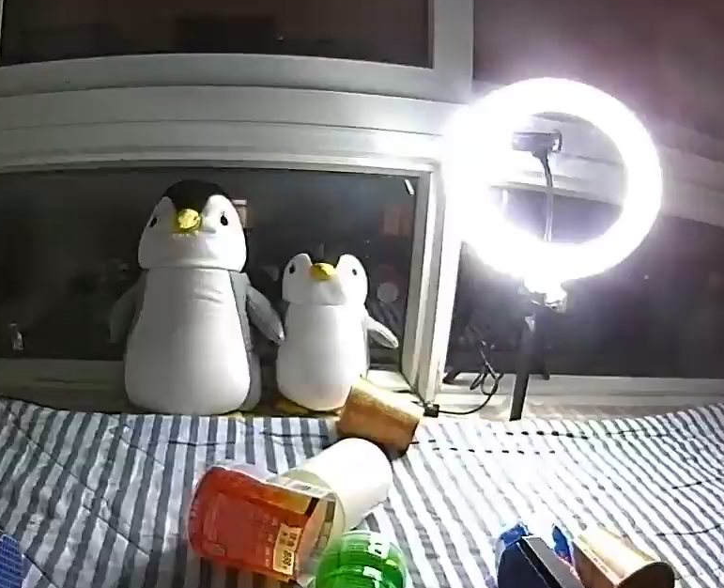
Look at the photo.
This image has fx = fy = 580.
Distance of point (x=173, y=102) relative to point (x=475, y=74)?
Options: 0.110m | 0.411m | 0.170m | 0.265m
0.411m

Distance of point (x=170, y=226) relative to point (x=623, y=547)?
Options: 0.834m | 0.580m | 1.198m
0.580m

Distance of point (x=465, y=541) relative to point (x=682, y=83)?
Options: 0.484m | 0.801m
0.801m

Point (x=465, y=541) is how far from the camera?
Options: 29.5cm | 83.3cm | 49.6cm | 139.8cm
49.6cm

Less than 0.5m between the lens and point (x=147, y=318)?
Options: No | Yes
No

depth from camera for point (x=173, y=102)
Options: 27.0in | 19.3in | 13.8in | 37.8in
27.0in

